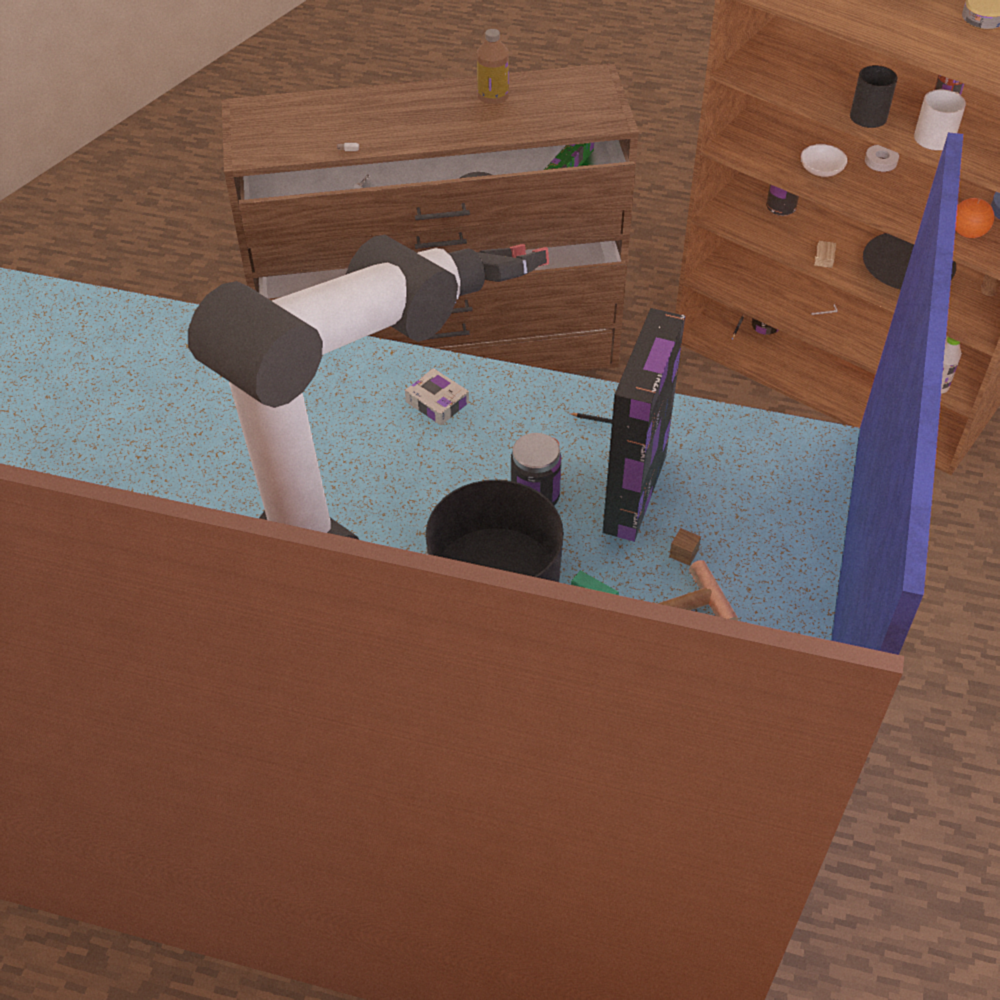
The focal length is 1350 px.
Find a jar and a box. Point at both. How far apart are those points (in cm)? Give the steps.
Jar: at (538, 464), depth ≈ 203.1 cm
Box: at (437, 396), depth ≈ 223.4 cm
Gap across the image ≈ 20.0 cm
Depth gap = 223.4 - 203.1 = 20.3 cm
Total distance = √(gap across the image² + depth gap²) = √(20.0² + 20.3²) = 28.5 cm
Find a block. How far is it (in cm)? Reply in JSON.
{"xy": [685, 546], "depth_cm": 202.7}
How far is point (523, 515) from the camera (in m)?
2.05
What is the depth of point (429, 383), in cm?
225.3
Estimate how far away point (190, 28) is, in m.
4.24
